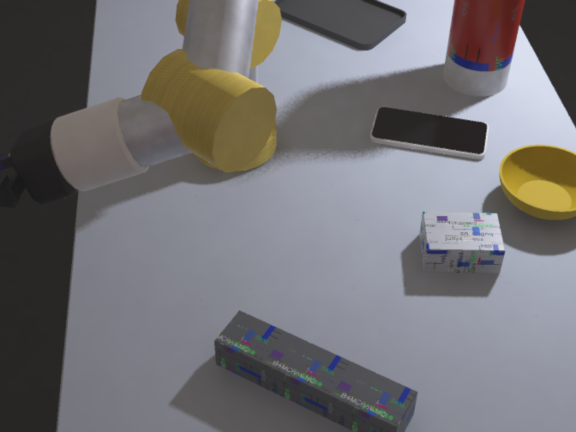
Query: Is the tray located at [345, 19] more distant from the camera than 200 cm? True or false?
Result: False
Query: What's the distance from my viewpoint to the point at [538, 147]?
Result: 105.0 cm
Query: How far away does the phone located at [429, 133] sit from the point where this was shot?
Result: 111.2 cm
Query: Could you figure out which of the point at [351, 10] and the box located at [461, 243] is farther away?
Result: The point at [351, 10]
